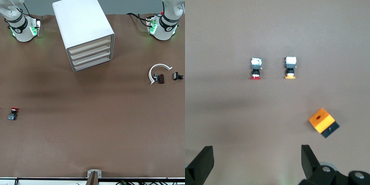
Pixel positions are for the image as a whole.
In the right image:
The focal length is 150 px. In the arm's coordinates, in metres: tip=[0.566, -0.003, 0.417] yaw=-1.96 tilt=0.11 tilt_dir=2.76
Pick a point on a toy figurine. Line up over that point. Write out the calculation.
Toy figurine: pixel (255, 69)
Where the gripper would land: (263, 84)
Gap right in the picture ≈ -0.026 m
Gap up in the picture ≈ 0.058 m
Picture right, in the arm's axes = (cos(yaw), sin(yaw)) = (cos(-1.96), sin(-1.96)) = (-0.379, -0.925)
Picture up, in the arm's axes = (-sin(yaw), cos(yaw)) = (0.925, -0.379)
Move = gap right × picture right + gap up × picture up = -0.026 × (-0.379, -0.925) + 0.058 × (0.925, -0.379) = (0.064, 0.002) m
Goal = tip + move = (0.566, -0.003) + (0.064, 0.002) = (0.630, -0.001) m
Distance to move = √(0.064² + 0.002²) = 0.064 m
Lined up before the move (within 0.02 m)? 0.064 ≥ 0.02, so no
